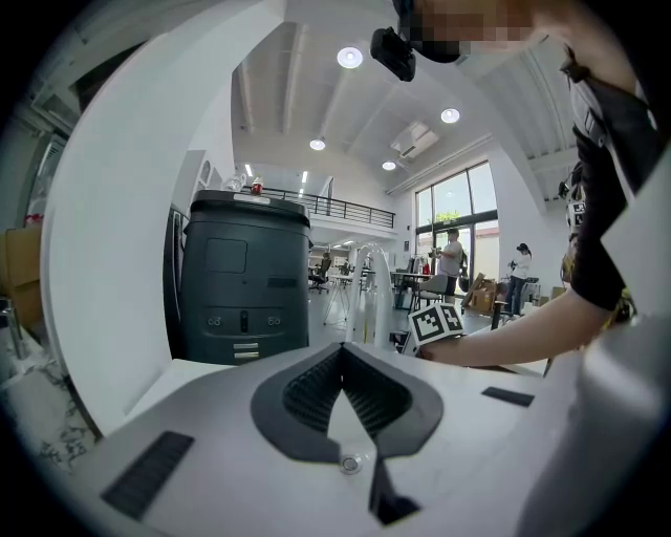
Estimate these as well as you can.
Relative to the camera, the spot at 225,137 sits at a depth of 170.1 cm.
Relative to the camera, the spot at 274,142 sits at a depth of 424.8 cm.
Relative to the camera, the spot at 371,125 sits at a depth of 376.1 cm.
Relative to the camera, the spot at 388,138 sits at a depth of 419.3 cm.
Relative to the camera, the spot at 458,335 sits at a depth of 24.9 cm.
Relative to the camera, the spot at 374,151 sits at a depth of 487.6 cm.
